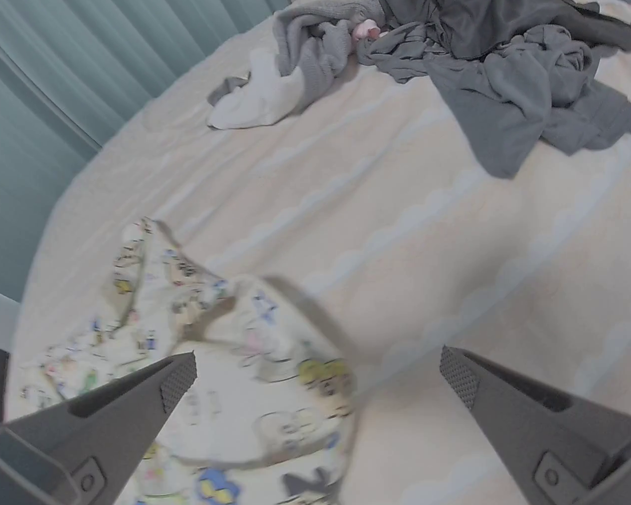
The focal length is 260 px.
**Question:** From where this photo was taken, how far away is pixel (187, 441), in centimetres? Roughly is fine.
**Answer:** 17

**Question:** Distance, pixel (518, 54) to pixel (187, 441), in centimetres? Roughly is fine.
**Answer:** 44

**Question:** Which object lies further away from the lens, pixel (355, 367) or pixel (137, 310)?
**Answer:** pixel (137, 310)

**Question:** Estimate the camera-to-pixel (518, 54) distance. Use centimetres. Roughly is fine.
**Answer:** 15

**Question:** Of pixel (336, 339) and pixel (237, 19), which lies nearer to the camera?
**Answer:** pixel (336, 339)

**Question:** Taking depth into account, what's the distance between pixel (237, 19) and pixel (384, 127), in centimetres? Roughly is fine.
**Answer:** 133

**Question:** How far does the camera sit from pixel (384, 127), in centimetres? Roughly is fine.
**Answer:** 24

